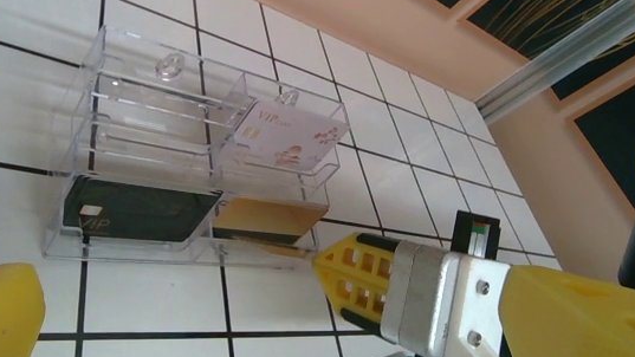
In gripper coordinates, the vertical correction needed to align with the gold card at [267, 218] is 0.146 m down.
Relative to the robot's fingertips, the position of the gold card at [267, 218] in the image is higher.
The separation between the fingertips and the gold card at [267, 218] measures 0.252 m.
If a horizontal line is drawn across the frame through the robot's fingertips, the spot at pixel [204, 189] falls above it.
